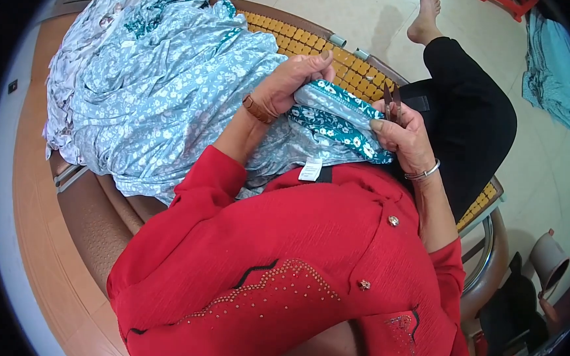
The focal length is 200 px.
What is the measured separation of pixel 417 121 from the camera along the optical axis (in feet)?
0.681

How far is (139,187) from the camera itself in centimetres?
30.3

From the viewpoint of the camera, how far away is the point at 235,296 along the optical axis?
107 millimetres

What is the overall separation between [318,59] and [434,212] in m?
0.261

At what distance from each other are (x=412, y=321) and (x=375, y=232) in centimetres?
9.4

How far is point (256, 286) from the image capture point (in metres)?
0.116

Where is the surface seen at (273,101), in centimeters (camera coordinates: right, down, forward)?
(-1.5, -9.9, 24.7)

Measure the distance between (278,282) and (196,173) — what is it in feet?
0.729

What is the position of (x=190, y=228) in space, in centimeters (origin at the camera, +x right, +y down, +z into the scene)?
(-8.0, 4.1, 15.2)

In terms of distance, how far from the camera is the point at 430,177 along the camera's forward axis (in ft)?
0.718

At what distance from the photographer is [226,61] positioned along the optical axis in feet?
0.912

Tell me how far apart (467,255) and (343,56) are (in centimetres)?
65.6

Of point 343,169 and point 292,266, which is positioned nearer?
point 292,266

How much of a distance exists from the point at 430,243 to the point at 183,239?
32.2 centimetres

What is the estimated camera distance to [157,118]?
27.4cm

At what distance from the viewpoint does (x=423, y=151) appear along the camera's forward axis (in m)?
0.205

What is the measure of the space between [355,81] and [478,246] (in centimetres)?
59.7

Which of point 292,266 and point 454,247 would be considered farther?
point 454,247

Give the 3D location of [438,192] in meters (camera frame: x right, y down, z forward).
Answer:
(0.213, 0.018, 0.221)

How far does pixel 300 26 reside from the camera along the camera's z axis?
367mm
